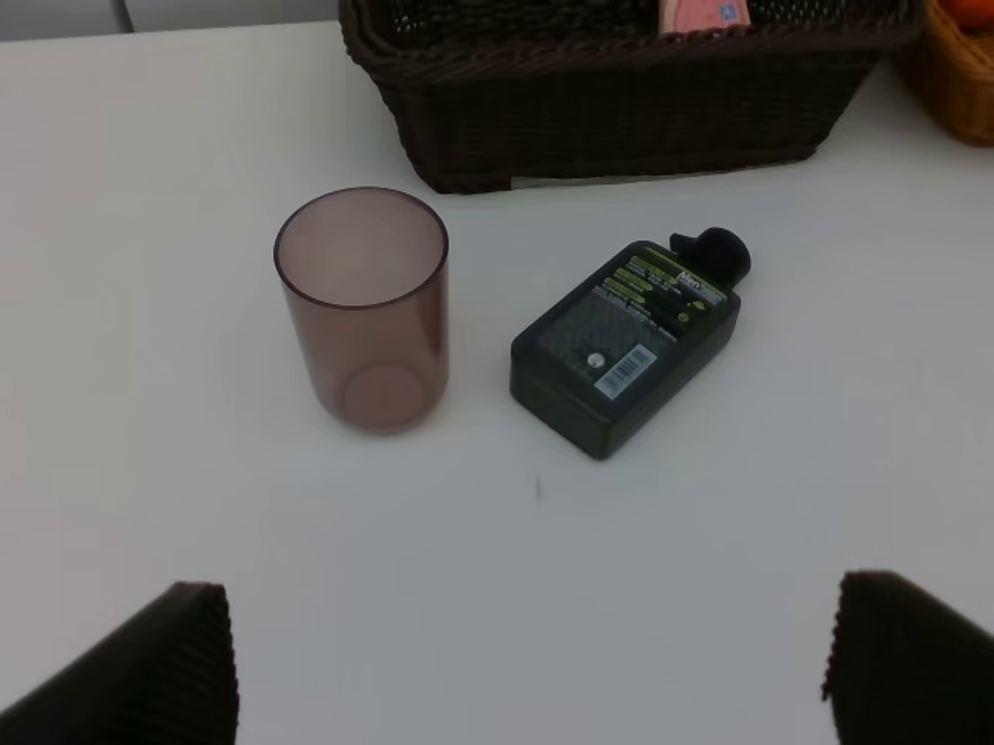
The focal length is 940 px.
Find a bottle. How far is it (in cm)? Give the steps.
Pixel: (626, 343)
Edges: (589, 278), (687, 382)
Apparent size = √((687 − 589)² + (382 − 278)²) = 143 px
Actual size ≈ 6.8 cm
Distance = focal length × actual size ÷ apparent size = 940 × 6.8 ÷ 143 = 44.7 cm
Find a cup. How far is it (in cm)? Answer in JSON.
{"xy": [364, 309], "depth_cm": 35.9}
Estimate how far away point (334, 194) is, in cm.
39.3
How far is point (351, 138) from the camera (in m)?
0.569
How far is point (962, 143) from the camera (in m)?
0.594
